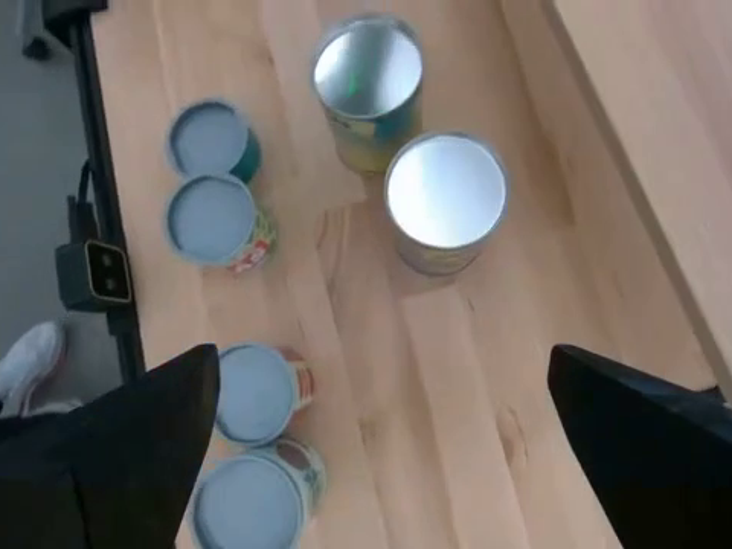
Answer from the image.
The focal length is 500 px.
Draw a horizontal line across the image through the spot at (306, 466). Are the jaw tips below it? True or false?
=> False
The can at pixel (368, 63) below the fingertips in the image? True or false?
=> False
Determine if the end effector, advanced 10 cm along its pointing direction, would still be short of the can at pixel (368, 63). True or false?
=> True
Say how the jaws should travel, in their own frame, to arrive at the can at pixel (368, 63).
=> 0.3 cm right, 7.2 cm up, 21.9 cm forward
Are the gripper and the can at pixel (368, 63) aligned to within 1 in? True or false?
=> False
